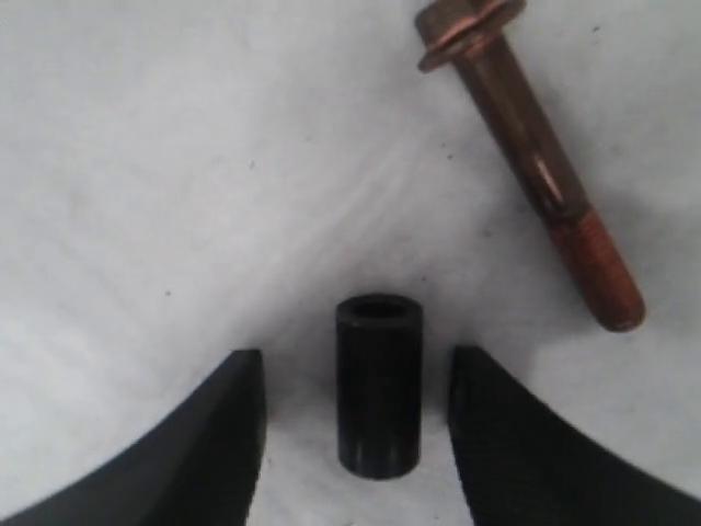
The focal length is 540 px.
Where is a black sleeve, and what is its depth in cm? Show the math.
Pixel: (377, 401)
Endpoints: (379, 294), (379, 479)
Apparent span = 479 - 294 = 185 px
Actual span ≈ 3.8 cm
Distance = focal length × actual span / apparent span = 540 × 3.8 / 185 = 11.1 cm
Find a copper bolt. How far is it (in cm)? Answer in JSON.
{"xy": [525, 164], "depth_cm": 10.5}
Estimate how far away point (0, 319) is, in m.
0.13
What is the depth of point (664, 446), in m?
0.13
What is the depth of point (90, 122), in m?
0.11
